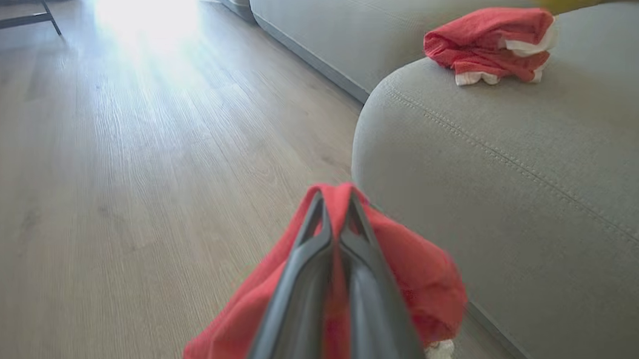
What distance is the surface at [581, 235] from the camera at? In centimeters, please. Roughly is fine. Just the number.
29
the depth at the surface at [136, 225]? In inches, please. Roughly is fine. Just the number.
28
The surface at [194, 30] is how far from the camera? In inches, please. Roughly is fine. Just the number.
64
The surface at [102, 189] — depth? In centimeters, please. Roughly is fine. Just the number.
81
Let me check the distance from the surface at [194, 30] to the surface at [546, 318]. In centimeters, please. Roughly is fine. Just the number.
189
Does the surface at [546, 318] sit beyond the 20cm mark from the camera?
yes
